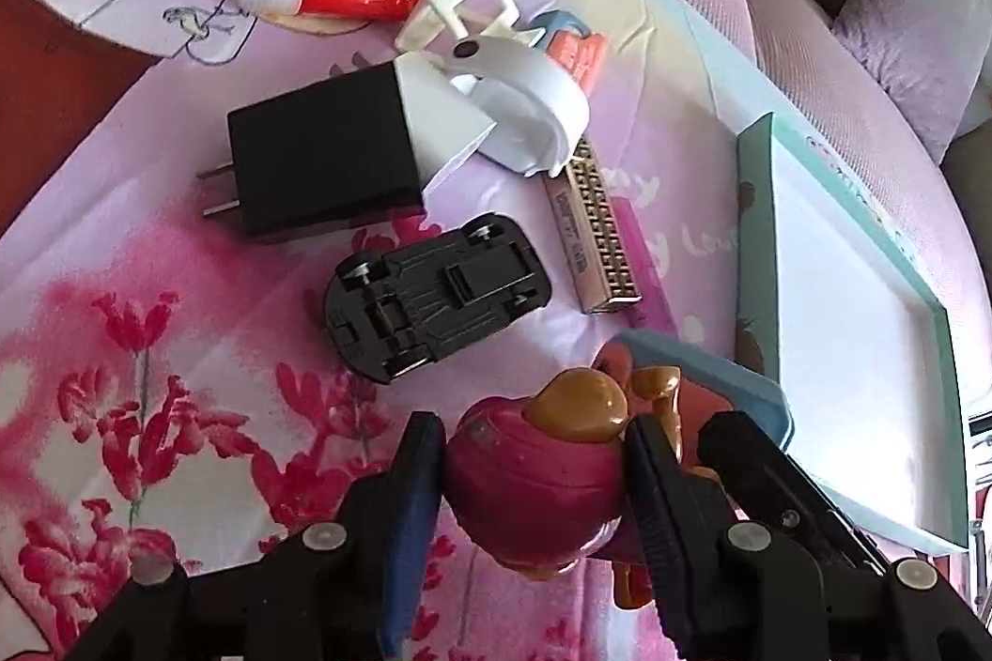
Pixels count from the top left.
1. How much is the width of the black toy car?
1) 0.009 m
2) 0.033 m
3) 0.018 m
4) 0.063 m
2
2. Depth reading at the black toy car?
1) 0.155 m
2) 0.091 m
1
